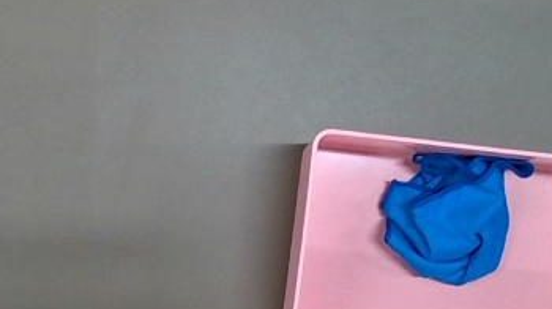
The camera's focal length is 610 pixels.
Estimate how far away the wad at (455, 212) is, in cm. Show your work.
True span ≈ 12.0 cm
Edges: (386, 187), (508, 231)
Span in pixels = √((508 − 386)² + (231 − 187)²) = 130 px
Distance = focal length × true span ÷ span in pixels = 610 × 12.0 ÷ 130 = 56.3 cm
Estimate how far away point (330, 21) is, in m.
0.585
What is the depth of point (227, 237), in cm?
61.6
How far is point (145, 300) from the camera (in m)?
0.625
